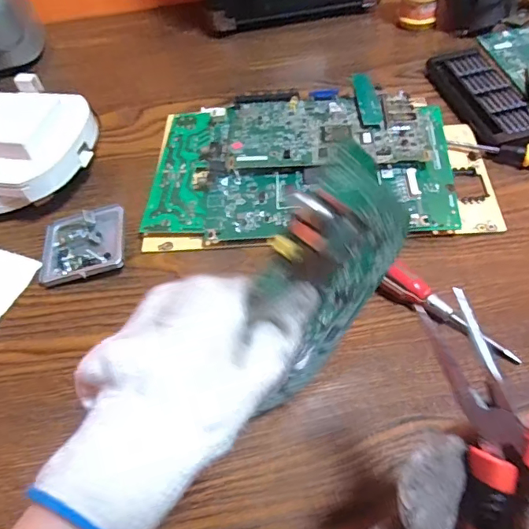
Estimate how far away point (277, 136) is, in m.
0.424
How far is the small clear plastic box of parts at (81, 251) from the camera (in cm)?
39.7
